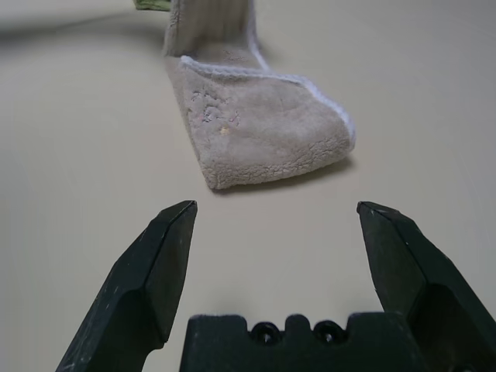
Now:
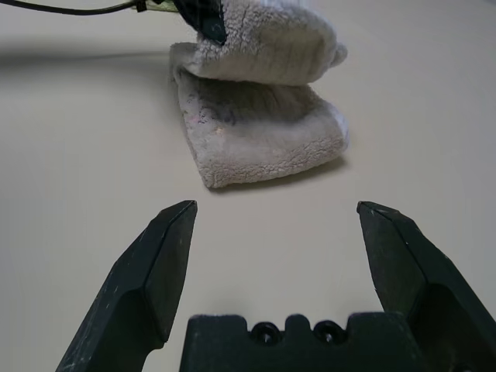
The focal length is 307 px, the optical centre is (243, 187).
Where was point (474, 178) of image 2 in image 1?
[482, 180]
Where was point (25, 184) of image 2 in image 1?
[28, 184]
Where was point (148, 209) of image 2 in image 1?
[151, 210]
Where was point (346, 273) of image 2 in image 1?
[351, 277]
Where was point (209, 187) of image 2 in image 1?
[212, 188]
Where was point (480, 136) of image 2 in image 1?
[489, 136]
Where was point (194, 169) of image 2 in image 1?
[197, 169]
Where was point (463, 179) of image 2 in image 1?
[471, 180]
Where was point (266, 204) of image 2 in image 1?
[270, 205]
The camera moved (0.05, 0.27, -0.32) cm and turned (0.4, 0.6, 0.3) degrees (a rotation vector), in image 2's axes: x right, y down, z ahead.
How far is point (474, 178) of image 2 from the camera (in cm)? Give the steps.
Match in image 1: (482, 180)
Lens distortion: small
With the camera's turn undone = (482, 180) rotated by (-0.4, -0.6, -0.3) degrees = (477, 181)
Parallax in x = 477 - 474 = 3 px, too small to triangulate
Depth by eye ≈ 32.2 cm
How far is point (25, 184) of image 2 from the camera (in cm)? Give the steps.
Match in image 1: (28, 184)
Lens distortion: small
With the camera's turn undone = (28, 184) rotated by (-0.4, -0.6, -0.3) degrees = (23, 187)
Parallax in y = 187 - 184 = 3 px, too small to triangulate
Depth by eye ≈ 21.4 cm
